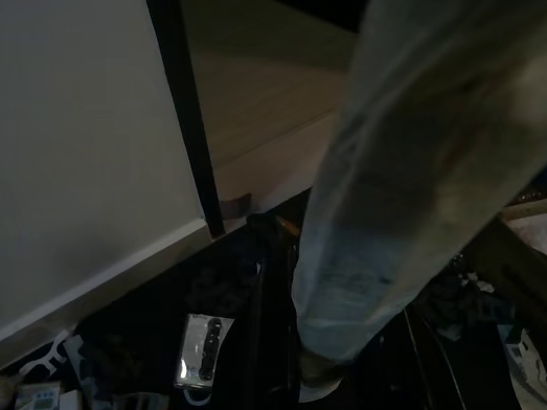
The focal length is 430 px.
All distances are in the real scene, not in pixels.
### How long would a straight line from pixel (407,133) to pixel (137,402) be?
50.1 cm

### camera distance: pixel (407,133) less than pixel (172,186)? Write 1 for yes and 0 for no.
1

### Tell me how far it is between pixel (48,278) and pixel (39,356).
11.3 cm

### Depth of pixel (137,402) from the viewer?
46.4 cm

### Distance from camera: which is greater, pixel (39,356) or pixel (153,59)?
Pixel (39,356)

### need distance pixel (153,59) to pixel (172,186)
15.7 cm

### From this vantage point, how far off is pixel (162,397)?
46.3 cm

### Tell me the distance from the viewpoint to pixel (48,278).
45.5 cm

